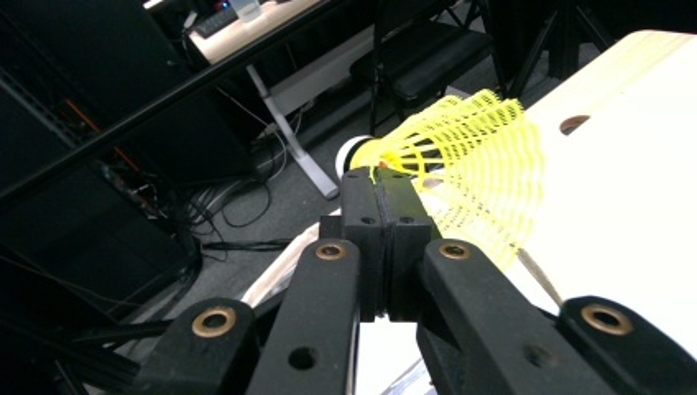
So how far away from us is the surface at x=510, y=353 in this picture, in m? Round it. -> 0.05
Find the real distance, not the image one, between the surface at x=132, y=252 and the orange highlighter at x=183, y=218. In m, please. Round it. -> Orange highlighter not visible.
Which lies at the greater depth: the surface at x=115, y=315 or the surface at x=124, y=176? -> surface at x=124, y=176
Do you see a yellow shuttlecock anywhere? (yes/no) -> Yes.
